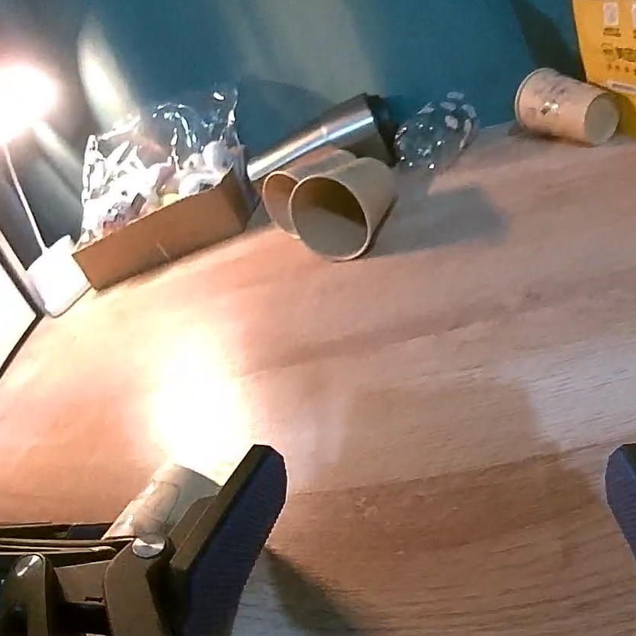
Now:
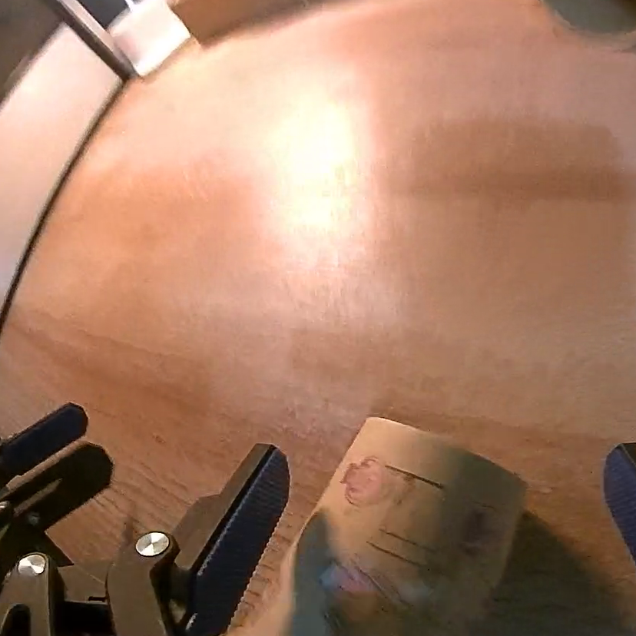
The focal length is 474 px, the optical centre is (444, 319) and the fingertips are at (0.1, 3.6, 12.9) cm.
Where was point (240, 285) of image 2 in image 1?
[114, 448]
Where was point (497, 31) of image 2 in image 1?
[280, 267]
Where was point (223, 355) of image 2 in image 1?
[101, 492]
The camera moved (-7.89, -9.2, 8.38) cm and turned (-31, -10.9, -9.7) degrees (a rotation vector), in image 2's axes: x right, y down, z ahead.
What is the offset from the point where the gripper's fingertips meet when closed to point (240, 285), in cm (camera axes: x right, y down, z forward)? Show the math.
In image 1: (114, 448)
Lens distortion: too large to triangulate
Depth ≈ 24.0 cm
Right of the camera ≈ -11.1 cm
Down from the camera ≈ -1.9 cm
Offset = (right, down, depth) - fingertips = (-11.1, -1.9, 24.0) - (0.1, 3.6, 12.9) = (-11.2, -5.5, 11.1) cm
If I closed now, would that point be between the fingertips? no
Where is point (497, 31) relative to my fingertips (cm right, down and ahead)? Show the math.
In image 1: (280, 267)
Lens distortion: too large to triangulate
Depth ≈ 25.0 cm
Right of the camera ≈ 3.2 cm
Down from the camera ≈ -17.7 cm
Offset = (right, down, depth) - fingertips = (3.2, -17.7, 25.0) - (0.1, 3.6, 12.9) = (3.1, -21.3, 12.1) cm
If I closed now, would that point be between the fingertips? no
